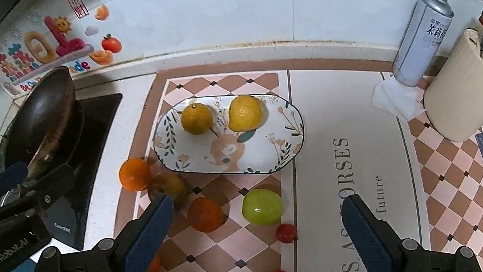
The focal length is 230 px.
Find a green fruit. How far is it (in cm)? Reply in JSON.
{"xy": [263, 206], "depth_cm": 31.2}
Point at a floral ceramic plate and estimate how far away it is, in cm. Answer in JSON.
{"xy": [265, 148], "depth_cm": 40.0}
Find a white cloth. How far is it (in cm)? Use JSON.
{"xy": [391, 97], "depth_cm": 42.0}
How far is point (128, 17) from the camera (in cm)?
40.2
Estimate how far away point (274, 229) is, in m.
0.337
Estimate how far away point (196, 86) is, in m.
0.502
